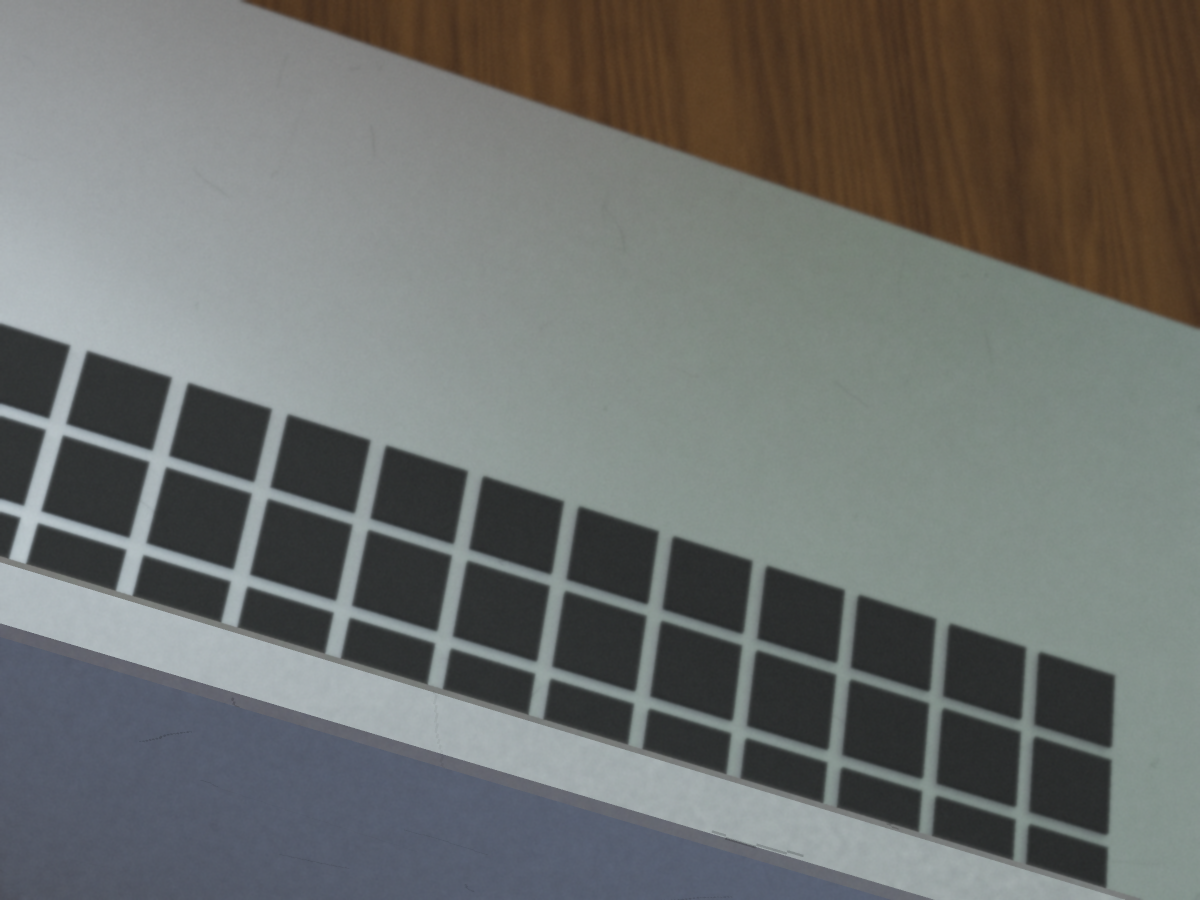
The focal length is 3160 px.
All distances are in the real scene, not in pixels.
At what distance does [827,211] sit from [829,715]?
11.9 centimetres

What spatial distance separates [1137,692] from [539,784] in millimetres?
315

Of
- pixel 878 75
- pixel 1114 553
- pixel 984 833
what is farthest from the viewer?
pixel 878 75

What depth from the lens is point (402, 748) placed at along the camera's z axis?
31.6 cm

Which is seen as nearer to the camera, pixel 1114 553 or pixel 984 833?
pixel 984 833

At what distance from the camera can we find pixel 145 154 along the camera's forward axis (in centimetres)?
59.9

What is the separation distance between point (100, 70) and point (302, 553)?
0.109m

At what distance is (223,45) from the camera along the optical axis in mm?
619

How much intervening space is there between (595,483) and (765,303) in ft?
0.204

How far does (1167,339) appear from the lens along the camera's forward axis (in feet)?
2.183

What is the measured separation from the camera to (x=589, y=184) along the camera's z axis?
633 millimetres

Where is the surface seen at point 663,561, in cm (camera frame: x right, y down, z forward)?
(1.2, 2.1, 59.0)

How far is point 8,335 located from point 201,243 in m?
0.045

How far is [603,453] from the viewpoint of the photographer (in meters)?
0.599

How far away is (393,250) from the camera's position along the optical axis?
60.7 cm

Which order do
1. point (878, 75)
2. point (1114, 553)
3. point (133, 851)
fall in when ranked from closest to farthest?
1. point (133, 851)
2. point (1114, 553)
3. point (878, 75)

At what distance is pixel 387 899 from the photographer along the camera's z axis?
36.3 centimetres

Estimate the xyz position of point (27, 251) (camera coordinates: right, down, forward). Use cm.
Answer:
(-10.5, -3.6, 57.8)

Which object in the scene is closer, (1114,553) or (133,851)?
(133,851)

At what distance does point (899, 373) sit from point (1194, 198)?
0.111 meters

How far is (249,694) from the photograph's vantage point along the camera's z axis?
312 mm

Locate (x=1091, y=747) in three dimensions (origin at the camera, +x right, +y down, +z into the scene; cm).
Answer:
(9.4, 5.7, 60.2)

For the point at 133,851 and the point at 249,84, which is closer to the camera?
the point at 133,851
